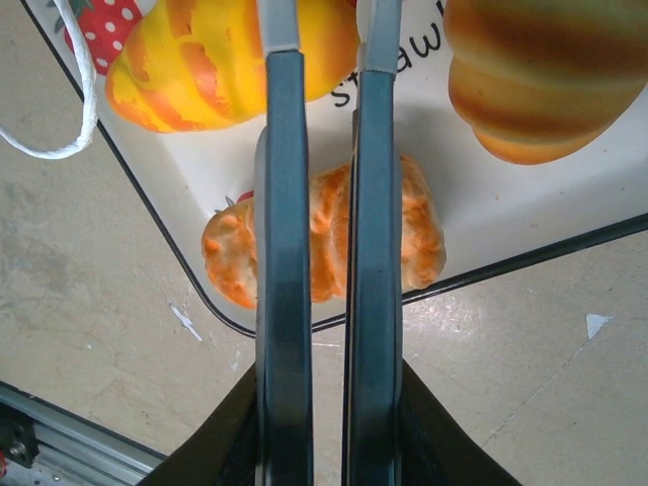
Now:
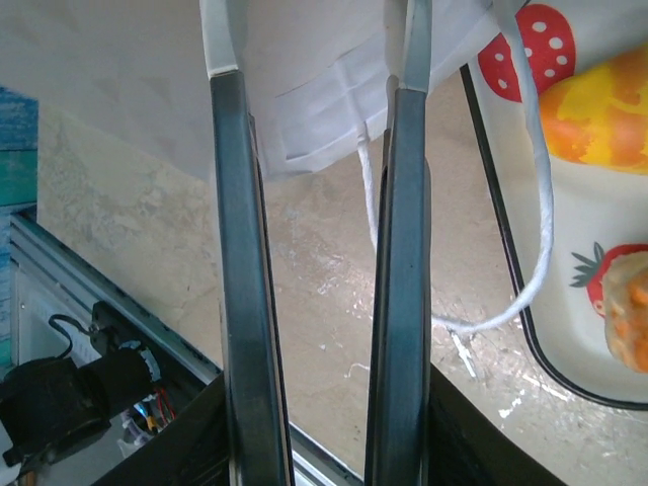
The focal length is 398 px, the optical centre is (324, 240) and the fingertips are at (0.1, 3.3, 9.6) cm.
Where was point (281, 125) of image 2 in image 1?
out of view
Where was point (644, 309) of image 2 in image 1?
[214, 255]
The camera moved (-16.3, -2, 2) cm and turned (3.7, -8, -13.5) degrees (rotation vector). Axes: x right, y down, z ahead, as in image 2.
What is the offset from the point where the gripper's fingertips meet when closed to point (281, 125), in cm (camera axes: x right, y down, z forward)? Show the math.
Match in image 1: out of view, so can't triangulate
Estimated depth ≈ 20.2 cm
Right of the camera = (x - centre x) × depth / focal length = (281 - 324) × 20.2 / 398 = -2.2 cm
Down from the camera = (y - centre y) × depth / focal length = (125 - 240) × 20.2 / 398 = -5.8 cm
Offset = (right, down, depth) - fingertips = (-2.2, -5.8, 20.2) - (0.1, 3.3, 9.6) = (-2.3, -9.1, 10.6) cm
Is that point where the fingertips would close? no
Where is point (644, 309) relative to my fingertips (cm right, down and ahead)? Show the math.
Match in image 1: (214, 255)
Lens distortion: small
Without the rotation = (214, 255) rotated by (-3.7, 8, 13.5) degrees = (268, 261)
Parallax in x = 268 - 644 = -376 px
Pixels from centre = 268 - 324 = -56 px
Depth = (focal length × move right - pixels from centre × move ahead) / parallax = (398 × (-16.3) - (-56) × 2) / (-376) = (-6487.4 - (-112)) / (-376) = -6375.4 / (-376) = 17.0 cm
Right of the camera ≈ 13.9 cm
Down from the camera ≈ 3.0 cm
Offset = (right, down, depth) - fingertips = (13.9, 3.0, 17.0) - (0.1, 3.3, 9.6) = (13.8, -0.3, 7.4) cm
Is that point where the fingertips would close? no
